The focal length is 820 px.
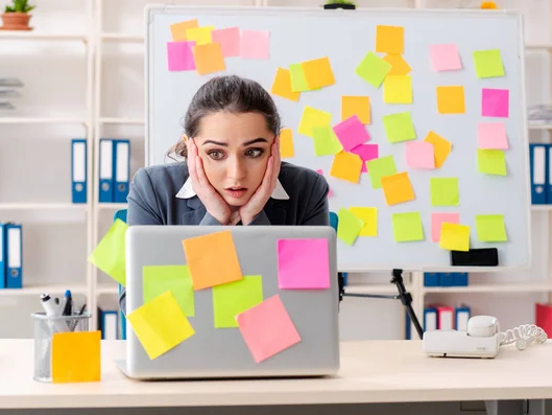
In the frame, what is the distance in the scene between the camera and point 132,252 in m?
1.28

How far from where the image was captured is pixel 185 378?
1.32 metres

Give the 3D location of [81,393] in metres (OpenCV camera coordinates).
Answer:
(-0.29, 0.28, 1.23)

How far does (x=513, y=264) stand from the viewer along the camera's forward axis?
267 centimetres

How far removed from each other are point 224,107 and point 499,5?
2376 millimetres

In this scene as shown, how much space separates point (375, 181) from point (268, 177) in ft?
2.53

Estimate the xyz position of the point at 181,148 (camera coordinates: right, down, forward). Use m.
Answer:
(-0.26, -0.16, 2.23)

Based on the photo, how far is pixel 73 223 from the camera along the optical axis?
381 cm

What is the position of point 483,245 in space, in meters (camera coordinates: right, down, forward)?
(0.68, 0.12, 2.67)

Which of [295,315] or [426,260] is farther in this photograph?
[426,260]

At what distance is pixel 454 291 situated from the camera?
3695mm

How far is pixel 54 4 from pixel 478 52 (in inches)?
79.4

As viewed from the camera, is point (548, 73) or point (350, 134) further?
point (548, 73)

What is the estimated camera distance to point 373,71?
8.88 feet

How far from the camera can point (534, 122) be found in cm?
370

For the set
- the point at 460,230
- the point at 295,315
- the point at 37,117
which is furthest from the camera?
the point at 37,117

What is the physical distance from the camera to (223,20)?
8.77 ft

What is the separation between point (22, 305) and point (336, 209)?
1.82 metres

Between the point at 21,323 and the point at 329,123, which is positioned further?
the point at 21,323

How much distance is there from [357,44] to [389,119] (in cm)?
27

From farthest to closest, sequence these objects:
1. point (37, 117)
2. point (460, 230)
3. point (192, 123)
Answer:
1. point (37, 117)
2. point (460, 230)
3. point (192, 123)

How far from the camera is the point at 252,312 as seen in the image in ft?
4.26

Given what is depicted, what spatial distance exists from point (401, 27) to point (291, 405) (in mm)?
1632
